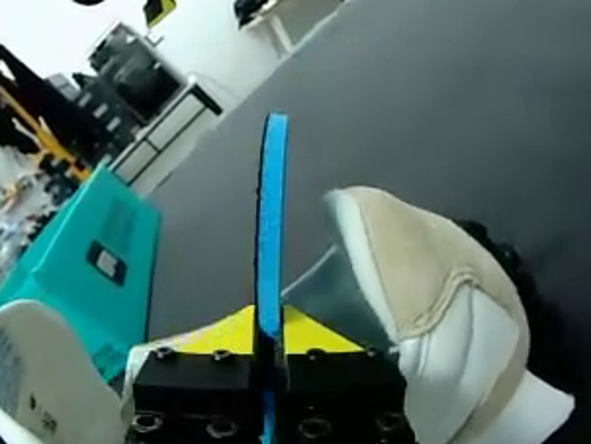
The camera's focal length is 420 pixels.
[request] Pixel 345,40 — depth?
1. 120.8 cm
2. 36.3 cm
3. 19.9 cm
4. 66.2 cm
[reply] 4.
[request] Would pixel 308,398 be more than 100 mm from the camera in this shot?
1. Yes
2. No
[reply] 2.
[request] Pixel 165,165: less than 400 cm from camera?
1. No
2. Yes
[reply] 2.
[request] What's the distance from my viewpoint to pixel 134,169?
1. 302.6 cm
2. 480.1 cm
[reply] 1.
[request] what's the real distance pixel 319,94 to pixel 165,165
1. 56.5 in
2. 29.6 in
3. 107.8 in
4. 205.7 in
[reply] 3.
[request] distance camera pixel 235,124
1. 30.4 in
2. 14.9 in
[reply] 1.
